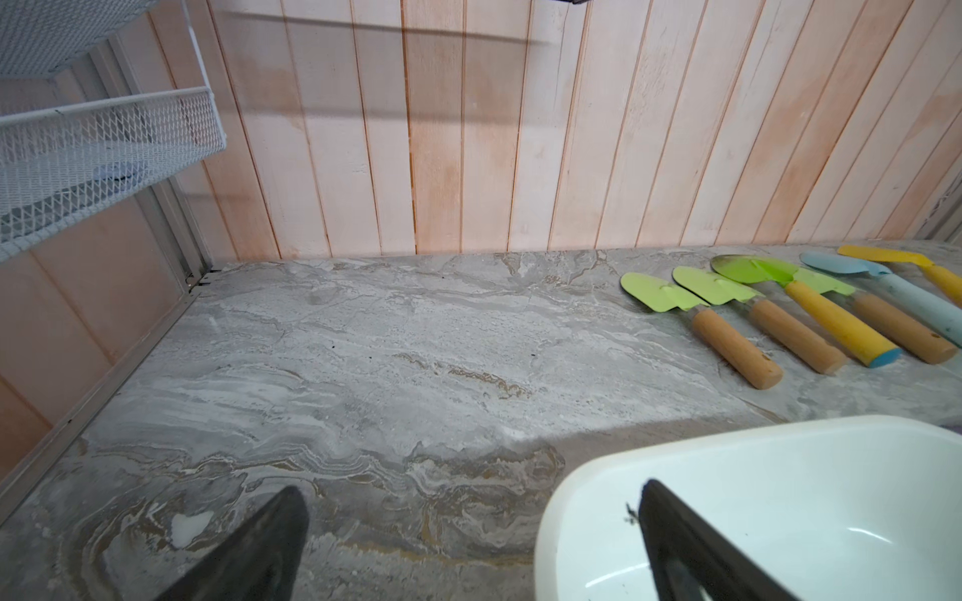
(1) Relative to my fingertips, how far to the side is the shovel at (653,291)?
Solution: 19.7 cm right.
(2) What is the forward (approach-axis) distance from the jaw tips to the shovel at (653,291)?
Solution: 27.2 cm.
